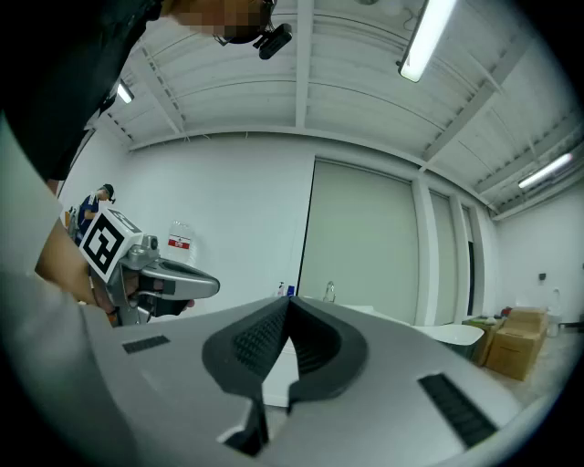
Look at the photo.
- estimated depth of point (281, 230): 1.31 meters
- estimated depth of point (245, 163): 1.53 meters
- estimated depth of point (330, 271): 1.36 meters
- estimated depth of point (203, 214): 1.35 meters
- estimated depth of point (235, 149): 1.61 meters
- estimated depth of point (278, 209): 1.37 meters
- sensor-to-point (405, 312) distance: 1.24 meters
